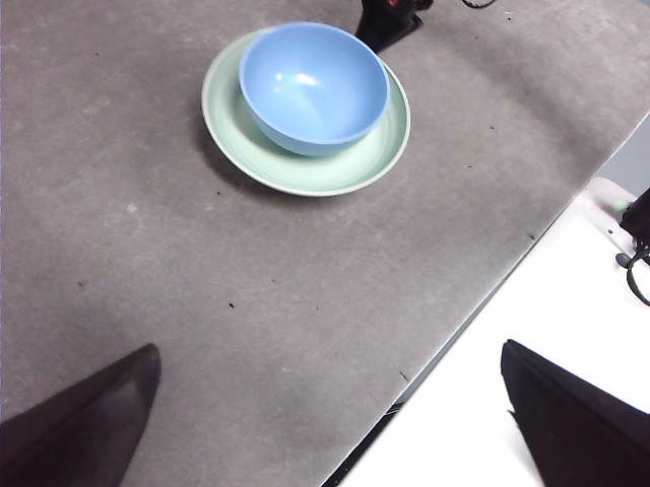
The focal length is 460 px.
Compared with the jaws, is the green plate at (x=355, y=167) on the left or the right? right
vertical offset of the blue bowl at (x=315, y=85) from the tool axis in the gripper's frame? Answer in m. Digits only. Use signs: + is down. -0.057
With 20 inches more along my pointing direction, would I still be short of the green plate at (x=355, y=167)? no
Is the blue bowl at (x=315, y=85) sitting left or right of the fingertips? left
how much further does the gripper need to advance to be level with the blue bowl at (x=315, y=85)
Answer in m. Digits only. 0.430
